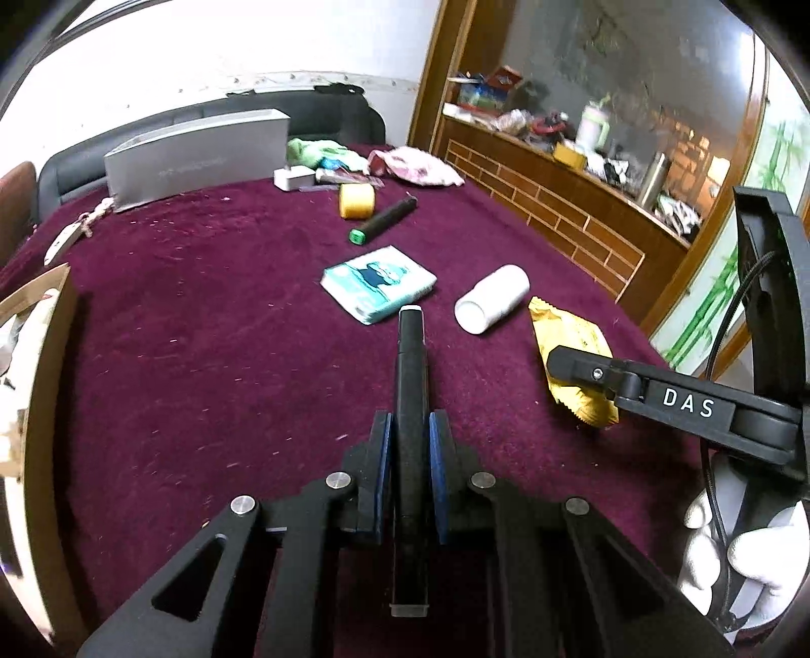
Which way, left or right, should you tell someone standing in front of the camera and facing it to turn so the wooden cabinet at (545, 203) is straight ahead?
left
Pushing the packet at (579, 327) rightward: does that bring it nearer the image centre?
no
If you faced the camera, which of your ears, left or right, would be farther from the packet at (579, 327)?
right
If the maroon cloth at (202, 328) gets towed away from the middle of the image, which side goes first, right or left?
left
